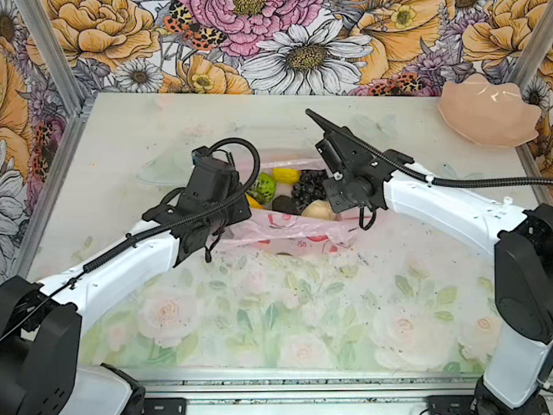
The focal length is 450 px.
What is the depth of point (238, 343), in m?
0.84
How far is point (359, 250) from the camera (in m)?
0.96
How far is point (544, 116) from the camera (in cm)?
113.0
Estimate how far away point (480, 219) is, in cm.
52.9
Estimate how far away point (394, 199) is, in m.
0.64
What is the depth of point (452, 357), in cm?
82.8
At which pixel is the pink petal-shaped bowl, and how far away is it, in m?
(492, 113), 1.210 m
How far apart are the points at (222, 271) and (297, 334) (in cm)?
19.3
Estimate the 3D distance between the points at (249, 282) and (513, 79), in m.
0.88
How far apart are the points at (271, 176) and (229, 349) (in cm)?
36.7
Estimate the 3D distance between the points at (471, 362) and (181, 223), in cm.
60.1
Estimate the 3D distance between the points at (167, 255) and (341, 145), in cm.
31.1
